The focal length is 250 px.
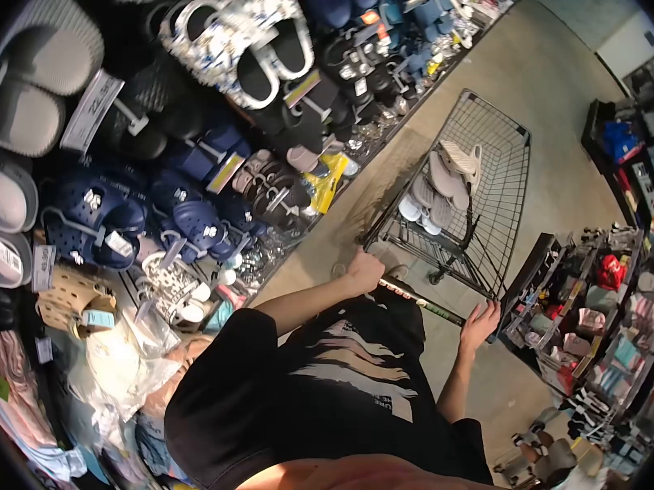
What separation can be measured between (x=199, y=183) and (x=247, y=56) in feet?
1.592

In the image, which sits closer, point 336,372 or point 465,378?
point 336,372

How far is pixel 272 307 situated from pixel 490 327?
1.885 ft

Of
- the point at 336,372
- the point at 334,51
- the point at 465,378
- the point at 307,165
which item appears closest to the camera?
the point at 336,372

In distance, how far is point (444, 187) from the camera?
935 millimetres

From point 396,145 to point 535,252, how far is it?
1.359m

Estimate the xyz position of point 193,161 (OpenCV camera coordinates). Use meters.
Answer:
(-0.405, -0.250, 0.650)

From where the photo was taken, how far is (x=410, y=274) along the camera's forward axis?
148.2 cm

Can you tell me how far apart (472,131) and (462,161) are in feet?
0.911

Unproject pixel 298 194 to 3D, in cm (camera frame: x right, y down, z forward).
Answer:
(-12.0, -21.4, 104.9)

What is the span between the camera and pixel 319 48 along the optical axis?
53.3 cm

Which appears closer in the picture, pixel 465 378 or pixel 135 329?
pixel 465 378

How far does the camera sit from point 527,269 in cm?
136.3

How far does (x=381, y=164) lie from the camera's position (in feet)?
4.916

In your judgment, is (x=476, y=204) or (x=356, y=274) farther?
(x=476, y=204)

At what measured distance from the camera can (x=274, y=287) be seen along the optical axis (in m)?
1.662

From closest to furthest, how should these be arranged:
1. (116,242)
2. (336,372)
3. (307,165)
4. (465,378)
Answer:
(336,372) → (116,242) → (465,378) → (307,165)

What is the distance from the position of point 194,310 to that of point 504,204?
1248 mm

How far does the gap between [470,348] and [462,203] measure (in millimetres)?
671

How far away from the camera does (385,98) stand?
0.976 m

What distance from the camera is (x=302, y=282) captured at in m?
1.576

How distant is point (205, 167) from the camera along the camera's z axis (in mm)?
684

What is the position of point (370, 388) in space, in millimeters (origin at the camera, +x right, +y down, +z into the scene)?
(56, 188, 285)
